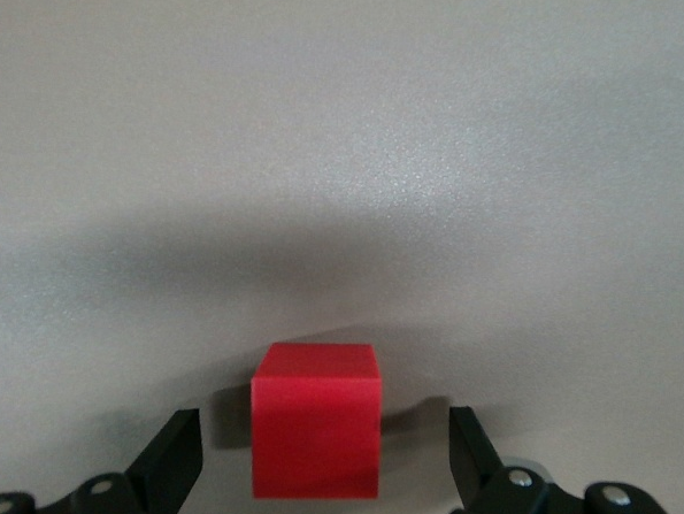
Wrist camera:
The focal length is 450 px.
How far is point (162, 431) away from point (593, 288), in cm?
14.9
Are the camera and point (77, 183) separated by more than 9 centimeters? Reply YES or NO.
YES
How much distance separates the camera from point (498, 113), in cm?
14.7
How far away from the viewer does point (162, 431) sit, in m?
0.135
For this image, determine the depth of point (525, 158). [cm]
14.8
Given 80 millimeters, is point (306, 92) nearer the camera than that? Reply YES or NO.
NO
